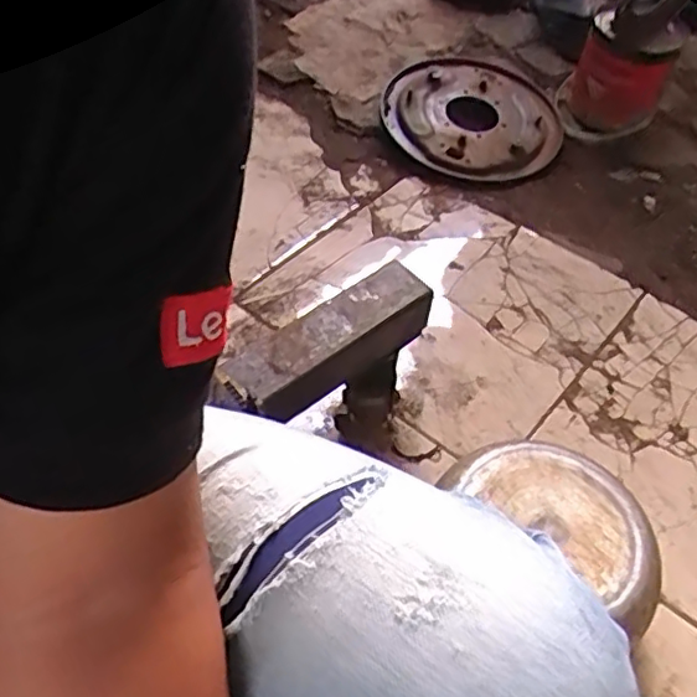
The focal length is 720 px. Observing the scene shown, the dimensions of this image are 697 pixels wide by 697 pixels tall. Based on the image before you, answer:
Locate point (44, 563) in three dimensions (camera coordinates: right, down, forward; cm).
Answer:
(-10.6, 7.5, 25.0)

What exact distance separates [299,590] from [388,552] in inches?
1.45

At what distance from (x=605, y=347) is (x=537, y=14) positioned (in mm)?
723

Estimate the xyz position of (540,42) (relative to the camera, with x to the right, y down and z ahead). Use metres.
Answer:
(0.341, -0.545, 1.276)

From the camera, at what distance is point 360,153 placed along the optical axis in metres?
1.133

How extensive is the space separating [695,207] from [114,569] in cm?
95.9

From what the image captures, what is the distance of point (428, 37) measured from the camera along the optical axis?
4.173ft

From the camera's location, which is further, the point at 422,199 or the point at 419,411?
the point at 422,199

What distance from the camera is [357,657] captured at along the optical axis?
0.253 m

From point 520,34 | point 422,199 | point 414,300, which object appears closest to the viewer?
point 414,300

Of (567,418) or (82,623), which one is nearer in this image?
(82,623)

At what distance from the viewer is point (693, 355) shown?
929 millimetres

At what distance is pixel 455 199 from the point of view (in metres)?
1.063

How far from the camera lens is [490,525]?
0.947ft

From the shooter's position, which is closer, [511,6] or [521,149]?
[521,149]

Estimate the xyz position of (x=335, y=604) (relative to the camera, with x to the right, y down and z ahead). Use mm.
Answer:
(-5, 94, 264)

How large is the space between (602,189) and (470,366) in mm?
402

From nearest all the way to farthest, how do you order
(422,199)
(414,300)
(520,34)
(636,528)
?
(636,528) → (414,300) → (422,199) → (520,34)

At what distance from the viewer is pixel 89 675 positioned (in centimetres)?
24.8

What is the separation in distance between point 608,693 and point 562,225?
2.917 ft

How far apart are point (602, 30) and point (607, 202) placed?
0.799 ft

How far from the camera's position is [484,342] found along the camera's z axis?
0.926m

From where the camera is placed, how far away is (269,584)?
275 millimetres
